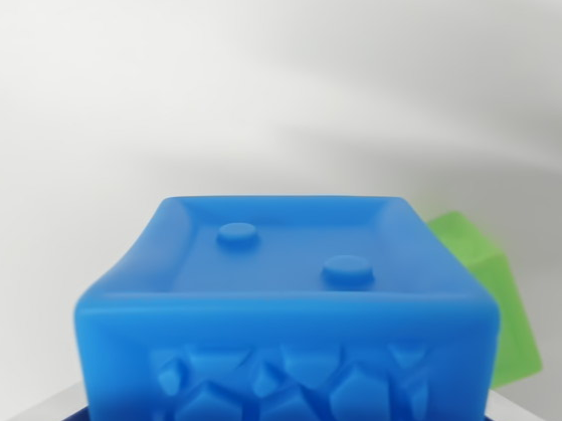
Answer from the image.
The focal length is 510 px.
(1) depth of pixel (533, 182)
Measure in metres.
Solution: 0.225
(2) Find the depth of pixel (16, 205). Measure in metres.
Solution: 0.235
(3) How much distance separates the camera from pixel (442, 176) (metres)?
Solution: 0.226
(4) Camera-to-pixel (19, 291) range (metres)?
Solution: 0.247
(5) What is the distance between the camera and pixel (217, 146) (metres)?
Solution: 0.225
